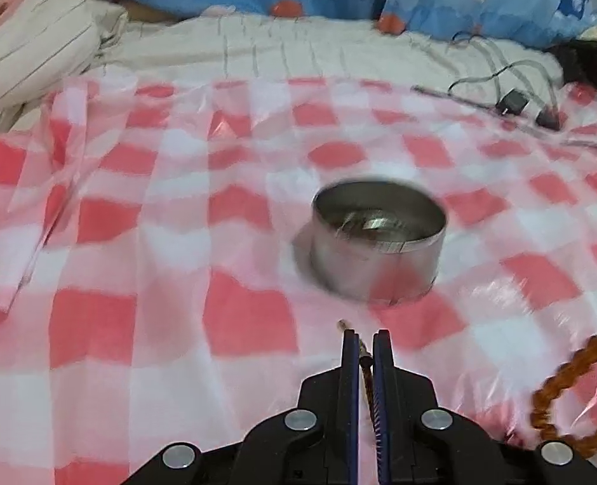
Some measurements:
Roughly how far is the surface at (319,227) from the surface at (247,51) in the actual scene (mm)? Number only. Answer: 564
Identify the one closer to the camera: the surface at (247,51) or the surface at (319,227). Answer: surface at (319,227)
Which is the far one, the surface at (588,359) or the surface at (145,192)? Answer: surface at (145,192)
